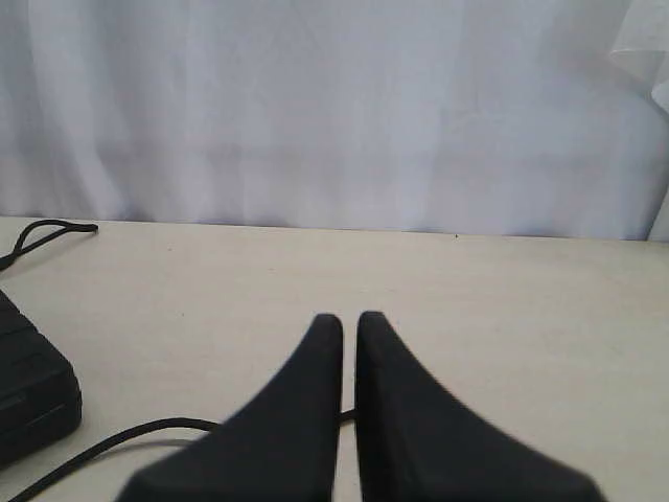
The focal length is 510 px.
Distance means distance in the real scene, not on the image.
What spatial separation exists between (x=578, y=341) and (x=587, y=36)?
36.5cm

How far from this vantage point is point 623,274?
648 mm

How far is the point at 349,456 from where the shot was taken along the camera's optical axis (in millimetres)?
375

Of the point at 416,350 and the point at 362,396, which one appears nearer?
the point at 362,396

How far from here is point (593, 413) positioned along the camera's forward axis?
1.376 ft

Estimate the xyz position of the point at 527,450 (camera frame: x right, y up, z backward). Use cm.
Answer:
(2.4, -2.7, -6.4)

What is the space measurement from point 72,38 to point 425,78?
0.447 metres

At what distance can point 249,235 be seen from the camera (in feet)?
2.382

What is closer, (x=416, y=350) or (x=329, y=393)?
(x=329, y=393)

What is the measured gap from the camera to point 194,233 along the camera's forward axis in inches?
28.64

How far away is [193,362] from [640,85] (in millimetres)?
616

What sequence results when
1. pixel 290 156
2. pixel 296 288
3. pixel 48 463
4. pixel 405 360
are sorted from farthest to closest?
pixel 290 156 > pixel 296 288 > pixel 48 463 > pixel 405 360

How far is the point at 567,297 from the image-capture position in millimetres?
592

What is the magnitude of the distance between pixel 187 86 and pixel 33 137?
23.5 centimetres

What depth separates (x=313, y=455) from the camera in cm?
6.1

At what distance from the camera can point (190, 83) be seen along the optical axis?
67.3 cm

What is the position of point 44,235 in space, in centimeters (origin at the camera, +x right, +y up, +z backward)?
(-39.3, -0.8, -70.8)

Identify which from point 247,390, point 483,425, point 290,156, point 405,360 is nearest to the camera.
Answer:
point 483,425

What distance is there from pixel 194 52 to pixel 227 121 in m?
0.094

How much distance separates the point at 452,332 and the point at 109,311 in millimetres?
353

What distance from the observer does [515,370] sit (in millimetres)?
468

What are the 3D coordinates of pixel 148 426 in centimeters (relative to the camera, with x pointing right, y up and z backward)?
(-13.7, -14.6, -38.6)
